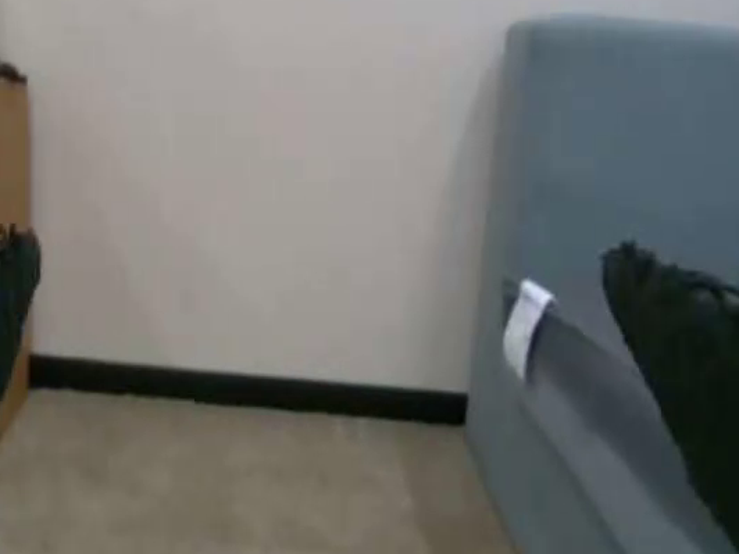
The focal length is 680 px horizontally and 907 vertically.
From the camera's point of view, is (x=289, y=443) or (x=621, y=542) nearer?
(x=621, y=542)

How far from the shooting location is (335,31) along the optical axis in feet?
3.829

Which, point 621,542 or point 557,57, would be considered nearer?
point 621,542

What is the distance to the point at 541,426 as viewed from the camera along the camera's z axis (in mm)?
877

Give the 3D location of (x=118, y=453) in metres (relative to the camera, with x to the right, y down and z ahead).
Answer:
(-0.411, 0.218, 1.060)

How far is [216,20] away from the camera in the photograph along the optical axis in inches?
44.63

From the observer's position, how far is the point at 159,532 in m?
0.918

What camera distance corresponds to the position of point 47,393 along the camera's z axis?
3.831ft

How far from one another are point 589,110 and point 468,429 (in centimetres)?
46.8

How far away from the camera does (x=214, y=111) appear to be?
3.808 ft

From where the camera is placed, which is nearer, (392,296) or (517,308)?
(517,308)

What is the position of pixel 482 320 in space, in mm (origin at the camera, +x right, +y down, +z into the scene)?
(190, 55, 1223)

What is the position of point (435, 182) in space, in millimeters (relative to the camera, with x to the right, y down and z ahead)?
(112, -128, 1241)

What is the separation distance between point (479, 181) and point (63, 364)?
80.5 cm

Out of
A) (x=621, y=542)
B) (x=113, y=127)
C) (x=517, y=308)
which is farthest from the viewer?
(x=113, y=127)

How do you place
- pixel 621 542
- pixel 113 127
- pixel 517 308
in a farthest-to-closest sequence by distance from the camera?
pixel 113 127 > pixel 517 308 > pixel 621 542

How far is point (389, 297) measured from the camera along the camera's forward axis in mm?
1270

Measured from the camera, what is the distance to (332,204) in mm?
1221

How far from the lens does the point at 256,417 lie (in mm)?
1233

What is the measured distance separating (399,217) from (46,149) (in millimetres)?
640

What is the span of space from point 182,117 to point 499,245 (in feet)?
1.854

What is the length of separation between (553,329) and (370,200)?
45.5 centimetres

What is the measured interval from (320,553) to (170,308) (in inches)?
18.39
